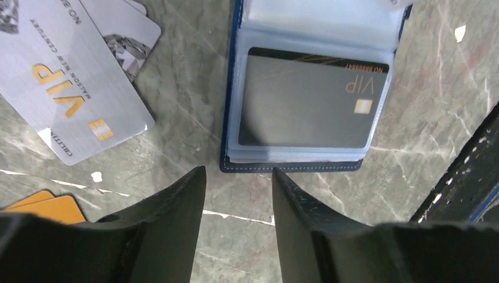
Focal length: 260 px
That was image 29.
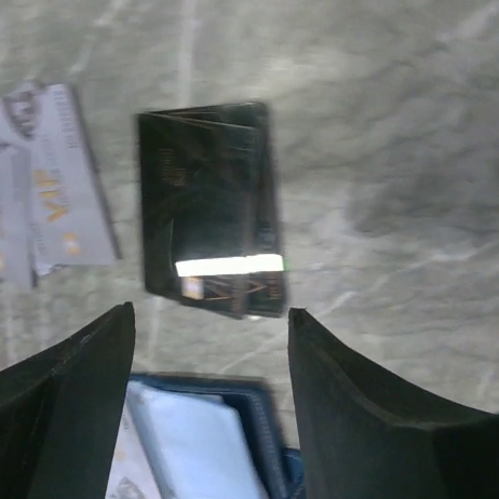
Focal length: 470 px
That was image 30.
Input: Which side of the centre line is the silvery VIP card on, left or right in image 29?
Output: left
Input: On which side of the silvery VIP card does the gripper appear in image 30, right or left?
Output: right
